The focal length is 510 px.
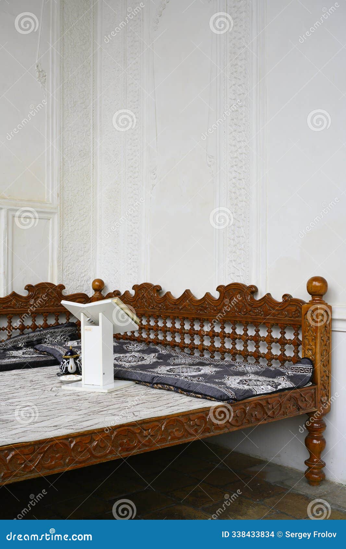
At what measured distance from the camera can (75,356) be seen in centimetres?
283

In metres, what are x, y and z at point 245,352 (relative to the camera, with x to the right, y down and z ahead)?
(0.44, 0.47, 3.11)

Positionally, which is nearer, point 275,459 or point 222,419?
point 222,419

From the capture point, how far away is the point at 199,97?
11.6 feet

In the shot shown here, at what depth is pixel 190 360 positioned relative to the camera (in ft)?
10.1

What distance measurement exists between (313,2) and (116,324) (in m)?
2.06

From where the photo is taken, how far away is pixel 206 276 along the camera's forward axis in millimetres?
3463

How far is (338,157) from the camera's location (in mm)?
2699

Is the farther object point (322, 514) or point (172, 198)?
point (172, 198)

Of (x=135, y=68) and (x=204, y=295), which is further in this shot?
(x=135, y=68)

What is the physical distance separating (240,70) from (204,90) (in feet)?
1.08

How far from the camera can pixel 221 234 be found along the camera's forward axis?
3.35 m

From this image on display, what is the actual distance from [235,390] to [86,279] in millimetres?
2426

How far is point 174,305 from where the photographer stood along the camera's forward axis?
3619mm

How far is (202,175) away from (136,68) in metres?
1.24

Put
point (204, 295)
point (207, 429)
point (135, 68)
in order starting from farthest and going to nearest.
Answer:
1. point (135, 68)
2. point (204, 295)
3. point (207, 429)

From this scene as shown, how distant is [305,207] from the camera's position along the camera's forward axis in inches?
112

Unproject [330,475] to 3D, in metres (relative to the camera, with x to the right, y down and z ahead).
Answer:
(0.84, 1.07, 2.73)

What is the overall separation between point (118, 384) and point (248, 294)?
1004 mm

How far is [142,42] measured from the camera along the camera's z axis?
4.02 metres

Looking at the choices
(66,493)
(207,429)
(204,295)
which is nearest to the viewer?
(207,429)

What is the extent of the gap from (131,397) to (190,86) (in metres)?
2.29

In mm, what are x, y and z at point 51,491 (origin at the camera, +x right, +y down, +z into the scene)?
(-622, 1113, 2631)
